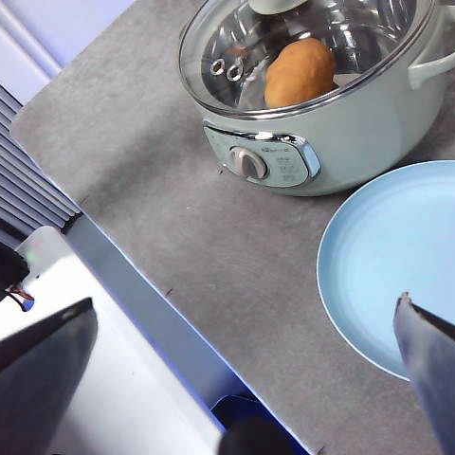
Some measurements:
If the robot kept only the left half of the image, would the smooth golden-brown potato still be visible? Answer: No
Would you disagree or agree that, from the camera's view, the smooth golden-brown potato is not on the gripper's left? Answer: Agree
